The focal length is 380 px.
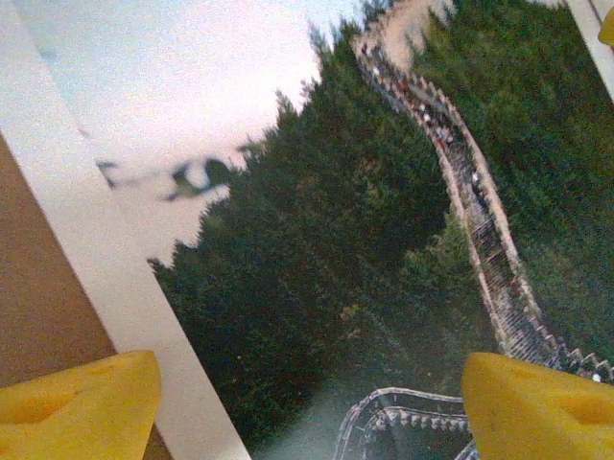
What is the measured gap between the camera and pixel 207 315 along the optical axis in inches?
4.21

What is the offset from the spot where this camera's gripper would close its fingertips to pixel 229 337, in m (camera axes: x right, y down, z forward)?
(-0.023, -0.004, 0.015)

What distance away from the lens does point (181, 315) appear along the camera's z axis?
0.104 meters

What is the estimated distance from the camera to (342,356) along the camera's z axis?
0.399 ft

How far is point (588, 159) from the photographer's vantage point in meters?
0.200

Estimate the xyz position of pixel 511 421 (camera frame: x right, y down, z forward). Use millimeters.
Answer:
(40, 37, 73)

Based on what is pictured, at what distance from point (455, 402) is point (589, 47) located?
0.728 ft

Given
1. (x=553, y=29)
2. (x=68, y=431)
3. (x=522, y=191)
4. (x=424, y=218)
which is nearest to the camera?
(x=68, y=431)

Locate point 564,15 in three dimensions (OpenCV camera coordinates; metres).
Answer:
(0.149, -0.125, 0.217)

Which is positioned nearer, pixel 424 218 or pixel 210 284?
pixel 210 284

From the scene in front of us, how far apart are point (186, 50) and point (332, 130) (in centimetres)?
5.4

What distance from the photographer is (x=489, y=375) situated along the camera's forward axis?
81 millimetres

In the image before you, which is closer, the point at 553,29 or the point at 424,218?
the point at 424,218

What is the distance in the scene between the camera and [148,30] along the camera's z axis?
11.4cm

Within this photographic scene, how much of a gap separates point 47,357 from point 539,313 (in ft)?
0.587

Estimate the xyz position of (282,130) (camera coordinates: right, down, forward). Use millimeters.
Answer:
(-8, -34, 127)

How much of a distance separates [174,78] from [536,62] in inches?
7.29

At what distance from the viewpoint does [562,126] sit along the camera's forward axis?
196 millimetres

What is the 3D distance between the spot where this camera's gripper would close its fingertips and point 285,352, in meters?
0.022

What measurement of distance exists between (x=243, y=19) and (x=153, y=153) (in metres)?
0.058

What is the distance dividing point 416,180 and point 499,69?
3.34 inches

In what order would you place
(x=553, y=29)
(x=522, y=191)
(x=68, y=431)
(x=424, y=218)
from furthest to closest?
(x=553, y=29) → (x=522, y=191) → (x=424, y=218) → (x=68, y=431)

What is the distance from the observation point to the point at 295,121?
13.0cm

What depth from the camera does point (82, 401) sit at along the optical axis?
6.7cm

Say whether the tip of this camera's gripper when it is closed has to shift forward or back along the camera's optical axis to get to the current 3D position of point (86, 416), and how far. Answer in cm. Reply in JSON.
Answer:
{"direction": "back", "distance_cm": 2.9}

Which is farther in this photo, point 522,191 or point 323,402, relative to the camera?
point 522,191

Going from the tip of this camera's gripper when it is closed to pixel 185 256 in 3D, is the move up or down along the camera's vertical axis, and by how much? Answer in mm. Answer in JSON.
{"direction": "up", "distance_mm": 27}
